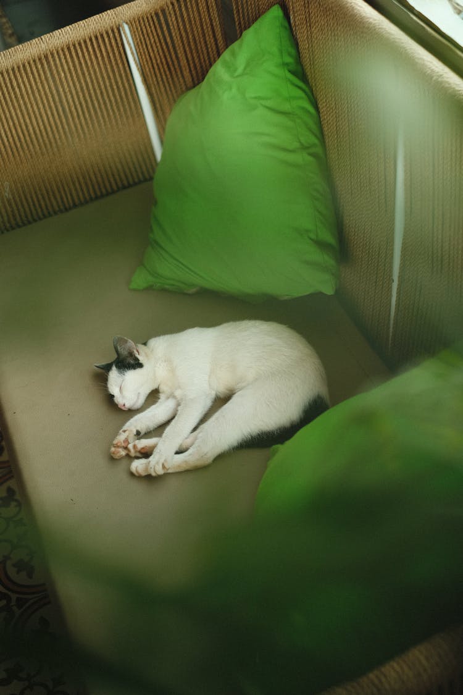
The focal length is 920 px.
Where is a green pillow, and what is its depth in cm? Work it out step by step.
Pixel: (244, 178)
Endpoints: (229, 293), (269, 10)
Apparent span = sqrt((269 - 229)^2 + (293 - 10)^2) = 286 px
Real span: about 43.8 cm
Distance from the camera = focal length * real span / apparent span = 920 * 43.8 / 286 = 140.9 cm
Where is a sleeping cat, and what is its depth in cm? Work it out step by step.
Pixel: (207, 375)
Endpoints: (122, 409), (322, 369)
Apparent span = sqrt((322 - 122)^2 + (409 - 369)^2) = 204 px
Real span: about 30.5 cm
Distance from the camera = focal length * real span / apparent span = 920 * 30.5 / 204 = 137.5 cm
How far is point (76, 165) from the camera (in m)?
1.757
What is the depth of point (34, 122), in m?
1.698
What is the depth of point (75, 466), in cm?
135.0
